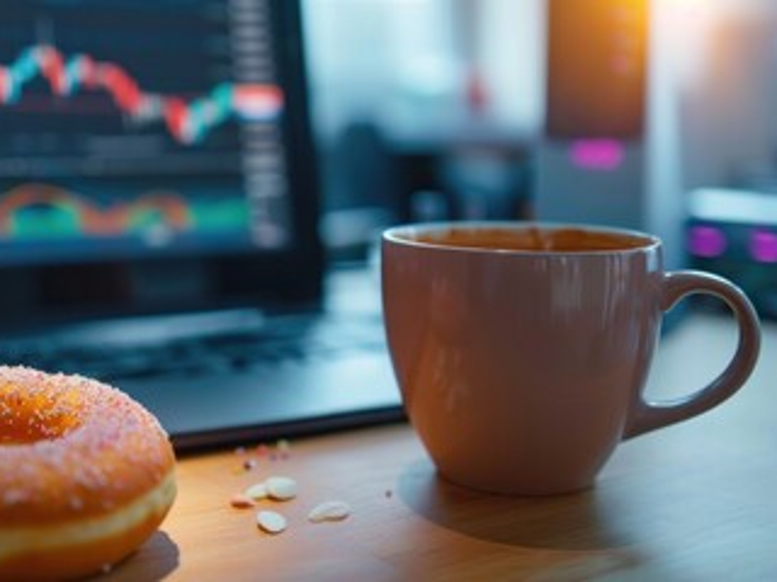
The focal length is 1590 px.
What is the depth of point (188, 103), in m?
0.73
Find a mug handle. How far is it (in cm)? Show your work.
Location: (732, 369)
Endpoints: (666, 425), (734, 284)
Size in the image = sqrt((734 - 666)^2 + (425 - 284)^2) = 157 px
True size ≈ 5.0 cm
Distance from the camera = focal length * true size / size in the image = 1590 * 5.0 / 157 = 50.6 cm
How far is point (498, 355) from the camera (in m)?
0.49
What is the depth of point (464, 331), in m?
0.49
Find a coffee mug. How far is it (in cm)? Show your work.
Location: (537, 345)
Endpoints: (387, 340), (756, 355)
Size in the image = sqrt((756 - 387)^2 + (355 - 340)^2) = 369 px
True size ≈ 11.5 cm
Distance from the camera = focal length * true size / size in the image = 1590 * 11.5 / 369 = 49.6 cm
